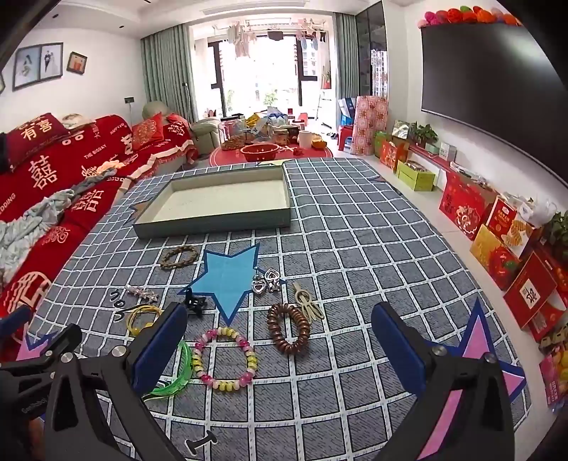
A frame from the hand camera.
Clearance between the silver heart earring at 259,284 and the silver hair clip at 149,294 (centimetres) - 13 cm
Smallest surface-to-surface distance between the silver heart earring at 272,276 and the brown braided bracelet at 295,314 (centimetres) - 3 cm
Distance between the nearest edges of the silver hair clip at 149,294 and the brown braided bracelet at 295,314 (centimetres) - 15 cm
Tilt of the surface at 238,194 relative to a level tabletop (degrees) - 2°
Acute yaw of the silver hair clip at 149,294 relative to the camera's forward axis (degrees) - 81°
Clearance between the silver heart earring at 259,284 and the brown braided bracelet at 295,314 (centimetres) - 3 cm
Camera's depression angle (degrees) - 36°
